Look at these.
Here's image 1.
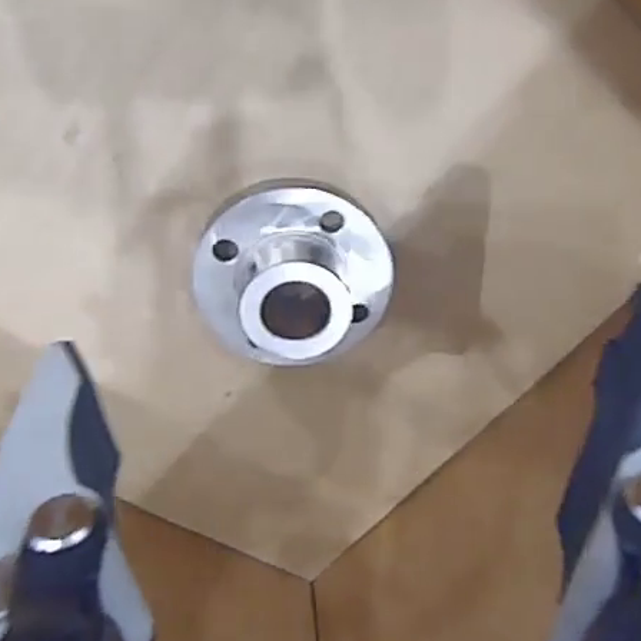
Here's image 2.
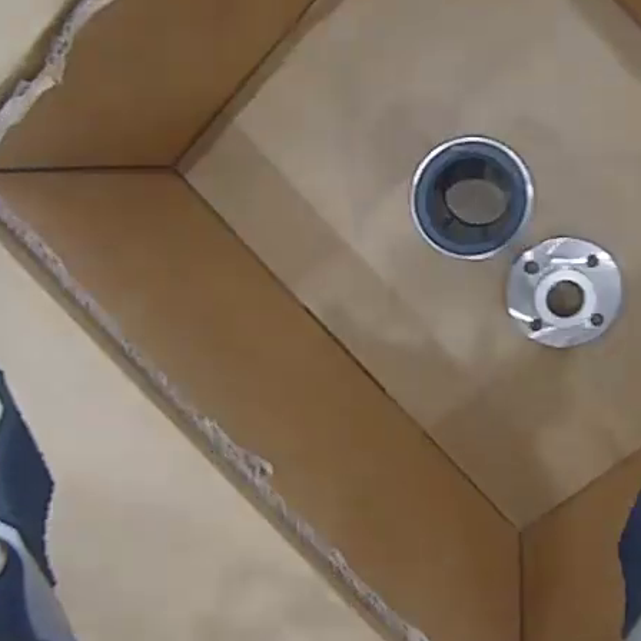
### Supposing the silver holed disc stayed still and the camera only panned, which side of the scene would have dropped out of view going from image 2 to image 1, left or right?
left

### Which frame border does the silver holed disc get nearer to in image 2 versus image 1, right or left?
right

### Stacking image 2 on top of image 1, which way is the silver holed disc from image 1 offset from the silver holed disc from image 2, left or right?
left

